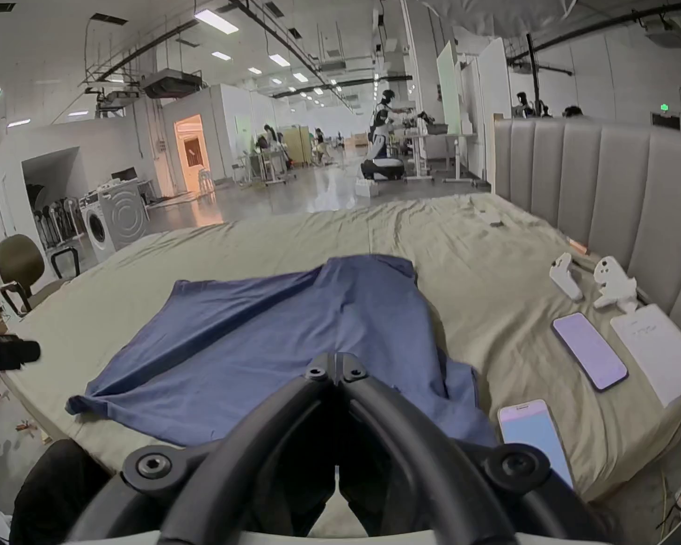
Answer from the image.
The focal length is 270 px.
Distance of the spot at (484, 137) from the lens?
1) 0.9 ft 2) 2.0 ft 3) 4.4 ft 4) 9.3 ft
4

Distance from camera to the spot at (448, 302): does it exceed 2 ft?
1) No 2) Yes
1

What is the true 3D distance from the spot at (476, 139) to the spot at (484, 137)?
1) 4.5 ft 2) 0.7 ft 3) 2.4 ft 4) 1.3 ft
4

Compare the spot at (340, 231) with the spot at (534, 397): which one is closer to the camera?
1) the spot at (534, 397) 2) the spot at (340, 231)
1

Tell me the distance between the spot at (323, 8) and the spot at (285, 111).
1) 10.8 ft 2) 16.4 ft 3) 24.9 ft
1

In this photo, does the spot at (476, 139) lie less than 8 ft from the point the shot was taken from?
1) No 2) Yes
1

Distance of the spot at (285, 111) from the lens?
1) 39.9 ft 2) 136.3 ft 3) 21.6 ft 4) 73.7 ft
3

